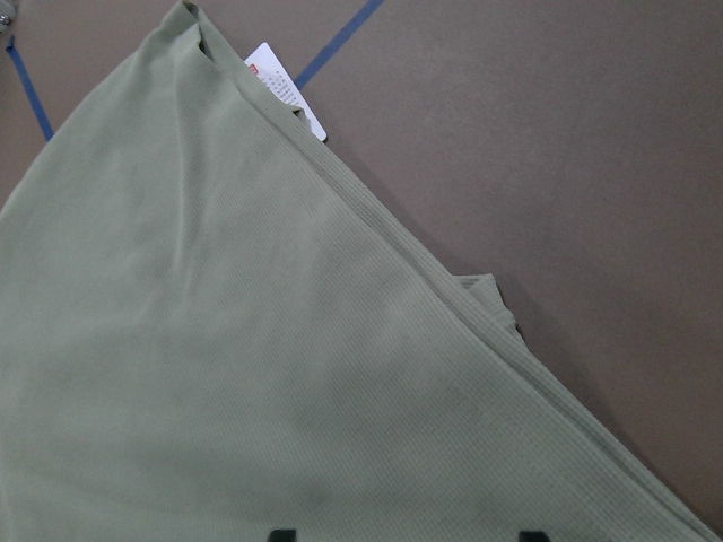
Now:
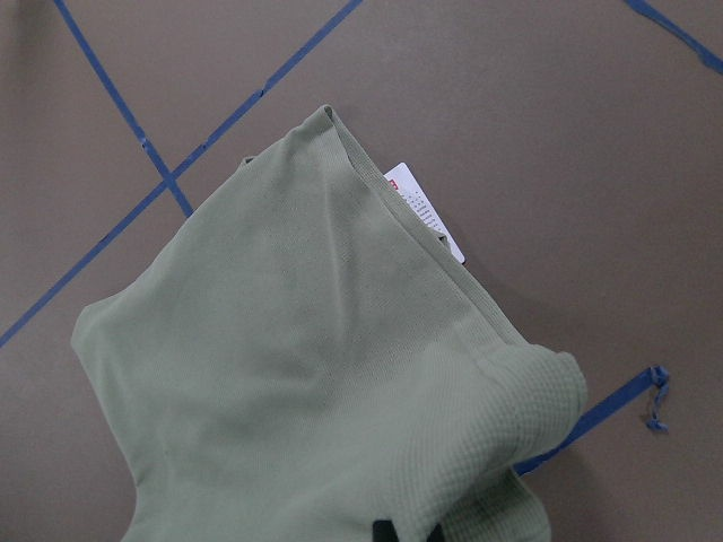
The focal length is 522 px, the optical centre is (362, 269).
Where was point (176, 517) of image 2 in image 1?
out of view
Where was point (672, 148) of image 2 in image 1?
out of view
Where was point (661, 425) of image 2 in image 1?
out of view
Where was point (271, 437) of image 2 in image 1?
out of view
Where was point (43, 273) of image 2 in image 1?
out of view
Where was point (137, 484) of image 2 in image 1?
out of view
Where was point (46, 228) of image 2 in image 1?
out of view
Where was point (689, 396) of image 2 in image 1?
out of view
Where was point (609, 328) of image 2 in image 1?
out of view
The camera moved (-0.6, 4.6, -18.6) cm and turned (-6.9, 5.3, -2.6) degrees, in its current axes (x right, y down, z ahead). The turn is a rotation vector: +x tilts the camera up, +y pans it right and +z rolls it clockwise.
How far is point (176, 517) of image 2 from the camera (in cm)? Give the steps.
Same point in image 1: out of view, so can't triangulate
Depth by eye ≈ 44.1 cm
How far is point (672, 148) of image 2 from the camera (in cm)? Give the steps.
Same point in image 1: out of view, so can't triangulate
Depth by eye ≈ 36.3 cm
